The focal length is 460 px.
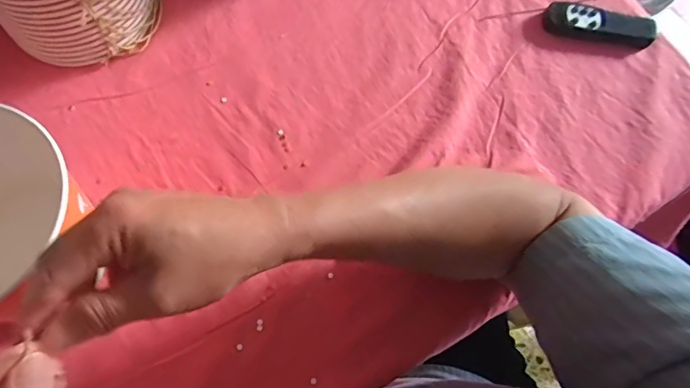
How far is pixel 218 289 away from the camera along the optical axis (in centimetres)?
25.0

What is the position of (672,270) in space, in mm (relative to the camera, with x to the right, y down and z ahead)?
(201, 49, 319)

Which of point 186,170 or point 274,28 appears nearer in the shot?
point 186,170

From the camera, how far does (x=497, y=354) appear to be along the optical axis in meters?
0.616

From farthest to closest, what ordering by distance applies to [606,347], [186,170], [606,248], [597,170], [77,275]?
[597,170], [186,170], [606,248], [606,347], [77,275]

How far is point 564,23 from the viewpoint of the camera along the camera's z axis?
0.569 meters

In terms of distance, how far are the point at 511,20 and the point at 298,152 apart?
0.982ft

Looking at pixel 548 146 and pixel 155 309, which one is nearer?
pixel 155 309

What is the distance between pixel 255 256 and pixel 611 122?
17.34 inches

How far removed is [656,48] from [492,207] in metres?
0.364

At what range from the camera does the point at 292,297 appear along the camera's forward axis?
0.423 m

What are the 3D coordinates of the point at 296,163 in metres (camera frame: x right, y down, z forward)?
(-0.051, -0.030, 0.470)

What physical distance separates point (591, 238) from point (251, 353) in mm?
281

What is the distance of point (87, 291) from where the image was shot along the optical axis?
22.7 cm

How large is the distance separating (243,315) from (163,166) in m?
0.172

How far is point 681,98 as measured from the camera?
1.811 feet

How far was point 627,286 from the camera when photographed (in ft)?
1.016

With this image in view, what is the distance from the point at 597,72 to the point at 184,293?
0.518 meters

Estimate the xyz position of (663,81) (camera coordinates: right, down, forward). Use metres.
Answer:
(0.338, -0.120, 0.558)

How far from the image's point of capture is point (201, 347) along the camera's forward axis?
397 mm

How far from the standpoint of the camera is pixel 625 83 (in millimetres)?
558

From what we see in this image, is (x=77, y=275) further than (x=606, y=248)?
No

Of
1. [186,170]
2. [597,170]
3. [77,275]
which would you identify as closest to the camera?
[77,275]
